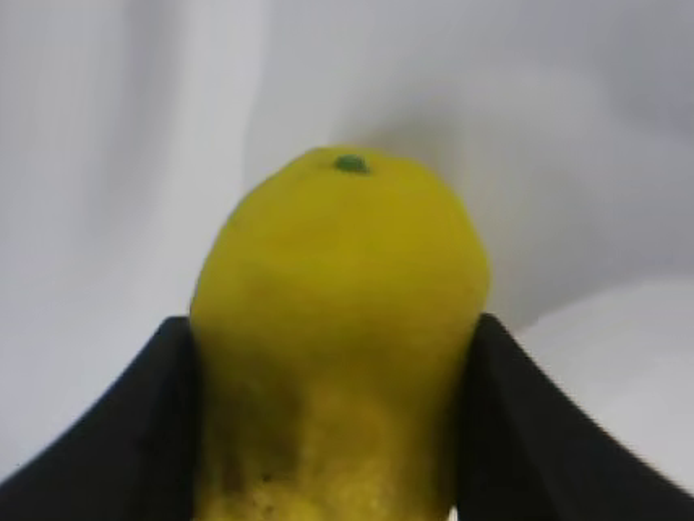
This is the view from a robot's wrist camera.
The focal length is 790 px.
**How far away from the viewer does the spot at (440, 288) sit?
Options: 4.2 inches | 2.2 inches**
4.2 inches

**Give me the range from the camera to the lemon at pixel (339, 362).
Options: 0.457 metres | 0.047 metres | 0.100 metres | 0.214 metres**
0.100 metres

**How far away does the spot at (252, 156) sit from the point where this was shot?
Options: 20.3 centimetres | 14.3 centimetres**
14.3 centimetres

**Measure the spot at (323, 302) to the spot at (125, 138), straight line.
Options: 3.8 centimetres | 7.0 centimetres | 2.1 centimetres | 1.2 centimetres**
7.0 centimetres

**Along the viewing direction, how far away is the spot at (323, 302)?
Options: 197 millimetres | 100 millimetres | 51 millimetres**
100 millimetres

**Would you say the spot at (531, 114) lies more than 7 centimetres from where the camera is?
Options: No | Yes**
Yes

